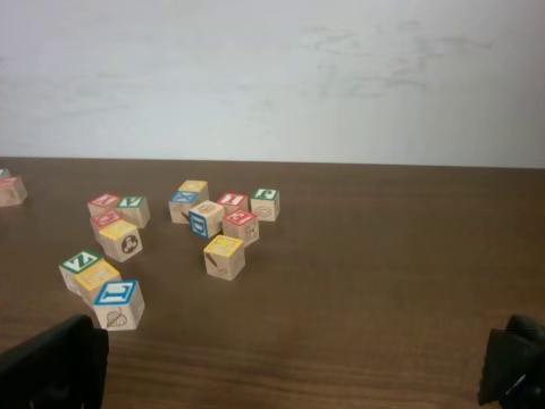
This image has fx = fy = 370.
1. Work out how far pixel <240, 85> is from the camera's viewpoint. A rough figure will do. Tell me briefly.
From the viewpoint of this photo, pixel <240, 85> is 579 millimetres away.
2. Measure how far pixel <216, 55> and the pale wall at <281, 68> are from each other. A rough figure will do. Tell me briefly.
The direct distance between pixel <216, 55> and the pale wall at <281, 68> works out to 101 millimetres.
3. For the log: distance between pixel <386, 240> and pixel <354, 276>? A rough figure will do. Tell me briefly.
The straight-line distance between pixel <386, 240> and pixel <354, 276> is 79 millimetres.
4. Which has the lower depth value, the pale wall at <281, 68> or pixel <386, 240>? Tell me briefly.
Checking the pale wall at <281, 68> against pixel <386, 240>, the one with less depth is pixel <386, 240>.
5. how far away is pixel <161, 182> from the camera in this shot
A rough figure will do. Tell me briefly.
The depth of pixel <161, 182> is 577 millimetres.
